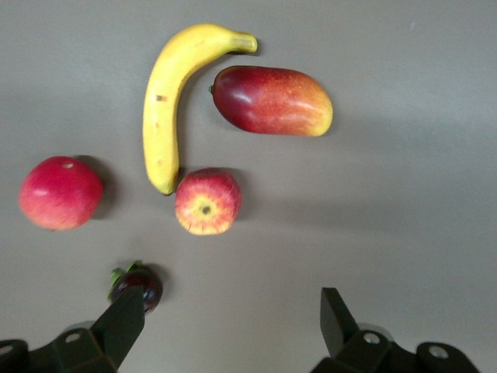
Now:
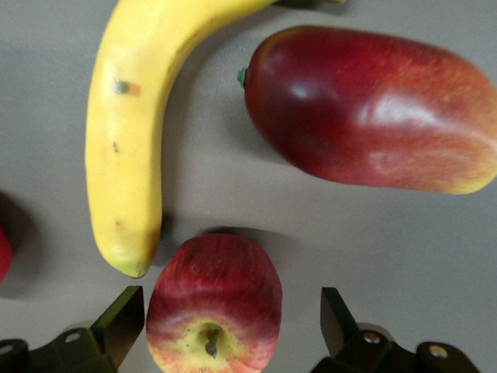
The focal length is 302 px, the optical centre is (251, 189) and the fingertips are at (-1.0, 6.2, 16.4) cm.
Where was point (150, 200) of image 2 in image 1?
[173, 150]
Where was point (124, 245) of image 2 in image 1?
[161, 174]
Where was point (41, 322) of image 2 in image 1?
[116, 231]
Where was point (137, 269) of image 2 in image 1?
[168, 188]
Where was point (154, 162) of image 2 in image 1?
[174, 131]
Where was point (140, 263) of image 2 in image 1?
[169, 184]
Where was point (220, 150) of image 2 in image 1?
[205, 126]
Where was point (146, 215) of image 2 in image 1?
[171, 157]
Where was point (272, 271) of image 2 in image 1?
[233, 180]
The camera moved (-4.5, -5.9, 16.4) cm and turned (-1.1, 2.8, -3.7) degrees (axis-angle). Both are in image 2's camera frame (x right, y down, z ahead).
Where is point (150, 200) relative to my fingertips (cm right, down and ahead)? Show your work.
In image 1: (173, 150)
Lens distortion: small
Without the rotation = (173, 150) rotated by (1.1, -2.8, 3.7) degrees = (160, 138)
Shift in y = 138 − 200 = -62 px
Pixels from centre = 138 − 189 = -51 px
Depth = (focal length × move down − pixels from centre × move ahead) ÷ shift = (302 × (-5.9) − (-51) × 16.4) ÷ (-62) = (-1781.8 − (-836.4)) ÷ (-62) = -945.4 ÷ (-62) = 15.2 cm
Right of the camera = (x − centre x) × depth ÷ focal length = (150 − 251) × 15.2 ÷ 302 = -5.1 cm
Down from the camera = (y − centre y) × depth ÷ focal length = (200 − 189) × 15.2 ÷ 302 = 0.6 cm
From the fingertips = (right, down, depth) − fingertips = (-5.1, 0.6, 15.2) − (-1.0, 6.2, 16.4) = (-4.1, -5.6, -1.2) cm
Would the fingertips close on that exact spot? no
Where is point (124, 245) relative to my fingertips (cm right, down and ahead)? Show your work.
In image 1: (161, 174)
Lens distortion: small
Without the rotation = (161, 174) rotated by (1.1, -2.8, 3.7) degrees = (146, 162)
Shift in y = 162 − 245 = -83 px
Pixels from centre = 162 − 189 = -27 px
Depth = (focal length × move down − pixels from centre × move ahead) ÷ shift = (302 × (-5.9) − (-27) × 16.4) ÷ (-83) = (-1781.8 − (-442.8)) ÷ (-83) = -1339 ÷ (-83) = 16.1 cm
Right of the camera = (x − centre x) × depth ÷ focal length = (124 − 251) × 16.1 ÷ 302 = -6.8 cm
Down from the camera = (y − centre y) × depth ÷ focal length = (245 − 189) × 16.1 ÷ 302 = 3.0 cm
From the fingertips = (right, down, depth) − fingertips = (-6.8, 3.0, 16.1) − (-1.0, 6.2, 16.4) = (-5.8, -3.2, -0.3) cm
Would the fingertips close on that exact spot? no
